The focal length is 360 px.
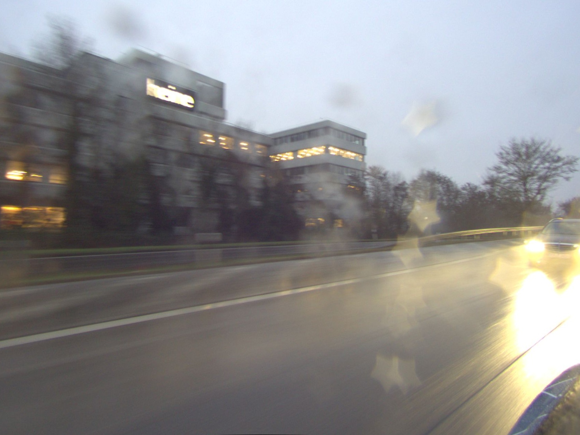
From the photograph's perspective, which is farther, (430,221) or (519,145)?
(430,221)

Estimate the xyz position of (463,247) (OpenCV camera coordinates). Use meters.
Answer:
(8.20, 1.37, 17.72)

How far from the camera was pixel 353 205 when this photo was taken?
4706 cm

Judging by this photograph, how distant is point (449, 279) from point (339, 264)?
3.08 m

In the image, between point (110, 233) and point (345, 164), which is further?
point (345, 164)

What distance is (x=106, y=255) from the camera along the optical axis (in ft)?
52.5

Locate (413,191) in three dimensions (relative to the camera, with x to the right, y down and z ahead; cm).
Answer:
(1991, -408, 6009)

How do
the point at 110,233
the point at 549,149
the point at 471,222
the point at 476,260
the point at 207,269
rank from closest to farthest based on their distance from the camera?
1. the point at 207,269
2. the point at 476,260
3. the point at 110,233
4. the point at 549,149
5. the point at 471,222

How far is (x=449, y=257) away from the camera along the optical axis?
13348 millimetres

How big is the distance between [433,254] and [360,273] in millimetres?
6099

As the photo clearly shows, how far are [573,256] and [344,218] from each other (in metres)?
34.7

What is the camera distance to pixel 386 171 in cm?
5558

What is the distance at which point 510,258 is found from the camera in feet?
44.0

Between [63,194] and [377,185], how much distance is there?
41.5m

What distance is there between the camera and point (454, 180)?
215 feet

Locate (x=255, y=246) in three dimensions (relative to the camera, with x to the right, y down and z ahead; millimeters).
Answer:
(-2312, 1866, 23769)

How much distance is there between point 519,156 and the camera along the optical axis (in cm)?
3909

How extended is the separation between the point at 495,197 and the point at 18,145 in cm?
4230

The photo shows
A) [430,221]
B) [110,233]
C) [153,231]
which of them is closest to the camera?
[110,233]

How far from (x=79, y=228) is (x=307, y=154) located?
186 feet

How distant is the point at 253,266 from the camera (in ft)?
33.5

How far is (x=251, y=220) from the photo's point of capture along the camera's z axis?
39.8m

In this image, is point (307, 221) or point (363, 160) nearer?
point (307, 221)
